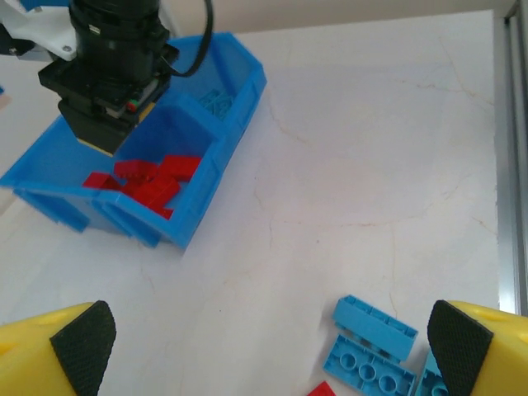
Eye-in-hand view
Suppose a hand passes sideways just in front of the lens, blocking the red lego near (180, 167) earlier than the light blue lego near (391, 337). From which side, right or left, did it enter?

left

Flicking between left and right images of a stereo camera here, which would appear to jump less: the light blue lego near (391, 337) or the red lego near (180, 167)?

the red lego

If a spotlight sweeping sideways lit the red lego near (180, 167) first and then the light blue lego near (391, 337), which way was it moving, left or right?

right

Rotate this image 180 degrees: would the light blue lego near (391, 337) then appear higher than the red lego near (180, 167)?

yes

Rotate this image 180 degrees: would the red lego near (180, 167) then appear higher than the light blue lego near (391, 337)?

no

